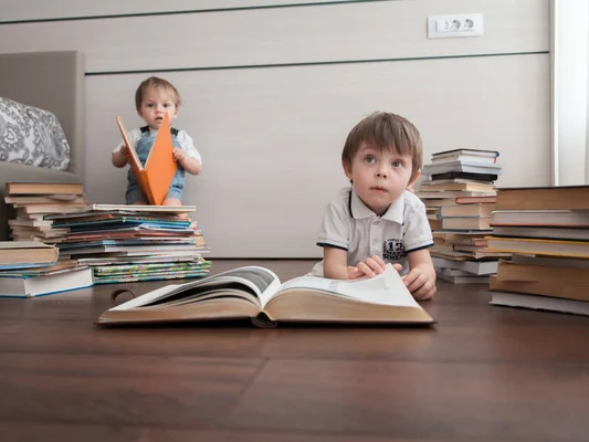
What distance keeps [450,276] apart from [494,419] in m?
1.18

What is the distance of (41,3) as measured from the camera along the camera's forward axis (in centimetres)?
271

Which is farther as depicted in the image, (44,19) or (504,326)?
(44,19)

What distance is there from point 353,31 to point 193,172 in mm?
966

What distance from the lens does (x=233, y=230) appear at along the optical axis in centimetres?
258

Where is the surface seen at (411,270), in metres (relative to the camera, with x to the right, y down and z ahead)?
(0.27, 0.12, 1.26)

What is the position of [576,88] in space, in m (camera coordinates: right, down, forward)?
(1.11, -0.52, 2.10)

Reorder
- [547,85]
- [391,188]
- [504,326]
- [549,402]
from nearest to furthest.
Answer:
1. [549,402]
2. [504,326]
3. [391,188]
4. [547,85]

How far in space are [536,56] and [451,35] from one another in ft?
1.24

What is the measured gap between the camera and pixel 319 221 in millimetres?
2525

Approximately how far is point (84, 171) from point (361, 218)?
1.80 m

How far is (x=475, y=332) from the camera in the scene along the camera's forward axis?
33.1 inches

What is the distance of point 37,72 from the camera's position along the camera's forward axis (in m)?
2.58

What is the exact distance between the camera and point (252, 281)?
2.91ft

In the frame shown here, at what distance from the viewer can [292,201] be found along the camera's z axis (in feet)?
8.31

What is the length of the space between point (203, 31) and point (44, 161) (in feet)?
3.08

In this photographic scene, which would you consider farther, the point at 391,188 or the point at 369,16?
the point at 369,16

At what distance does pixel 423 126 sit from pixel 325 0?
0.73 metres

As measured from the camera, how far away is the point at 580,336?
787 millimetres

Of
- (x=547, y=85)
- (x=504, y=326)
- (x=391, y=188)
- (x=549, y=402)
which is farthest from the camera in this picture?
(x=547, y=85)

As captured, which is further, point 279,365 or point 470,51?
point 470,51

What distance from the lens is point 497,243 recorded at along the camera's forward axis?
1.05 m

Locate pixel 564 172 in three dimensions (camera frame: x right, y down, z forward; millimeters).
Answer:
(1075, -192, 2130)
